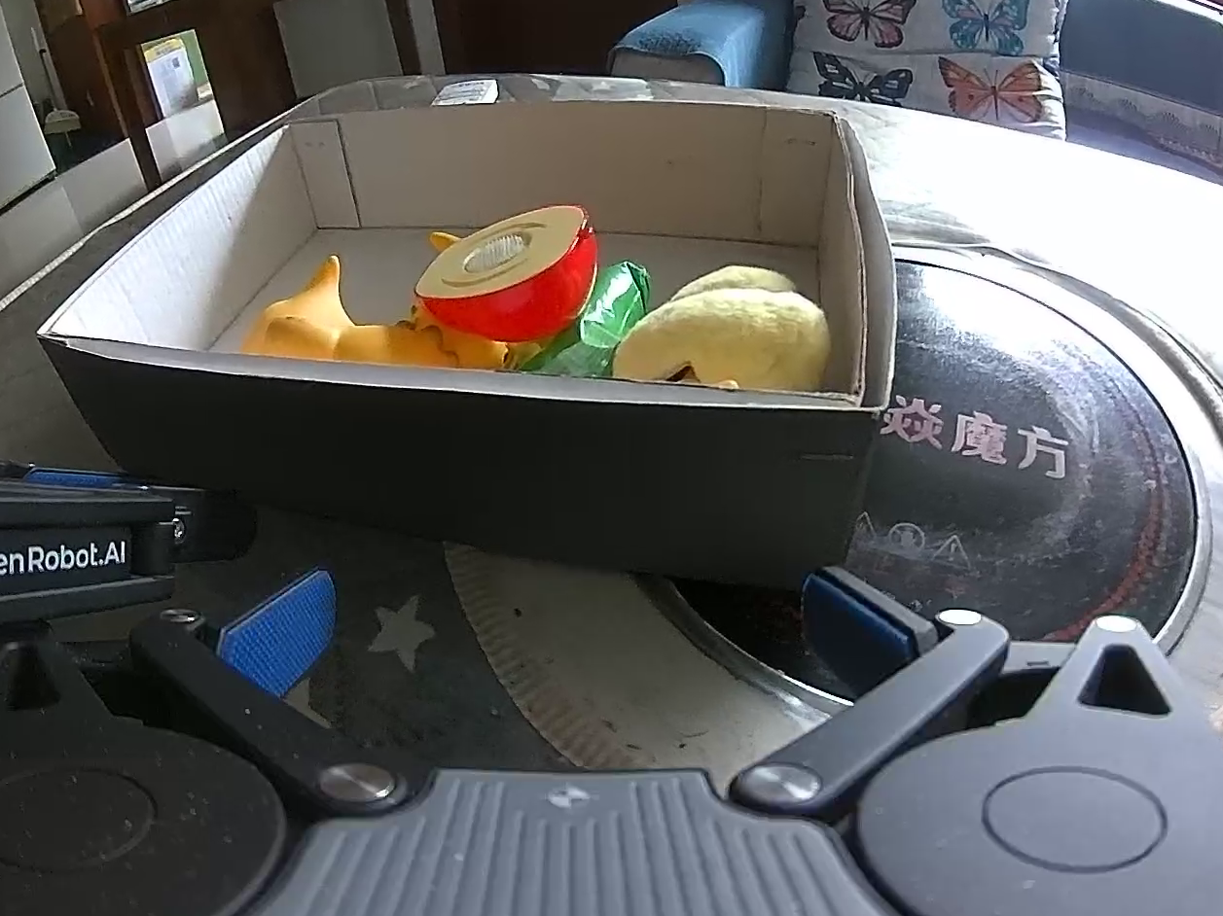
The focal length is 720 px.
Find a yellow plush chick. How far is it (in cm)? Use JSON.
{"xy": [738, 327], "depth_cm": 18.1}
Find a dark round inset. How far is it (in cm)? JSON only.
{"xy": [970, 520], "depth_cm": 20.3}
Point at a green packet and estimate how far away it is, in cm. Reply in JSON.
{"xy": [619, 297], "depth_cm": 24.1}
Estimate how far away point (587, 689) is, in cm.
17.8
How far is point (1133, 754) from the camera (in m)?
0.048
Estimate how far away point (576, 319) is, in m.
0.219
